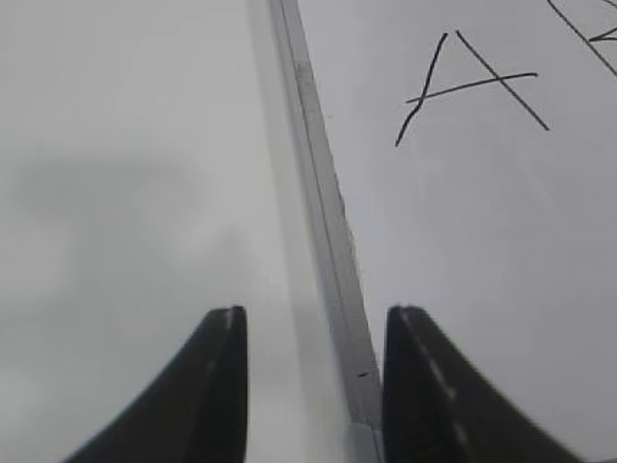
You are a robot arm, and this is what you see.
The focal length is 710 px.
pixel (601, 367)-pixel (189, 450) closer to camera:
pixel (189, 450)
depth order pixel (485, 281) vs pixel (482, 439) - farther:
pixel (485, 281)
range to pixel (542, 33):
476 millimetres
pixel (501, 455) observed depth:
78 millimetres
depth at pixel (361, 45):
476 millimetres
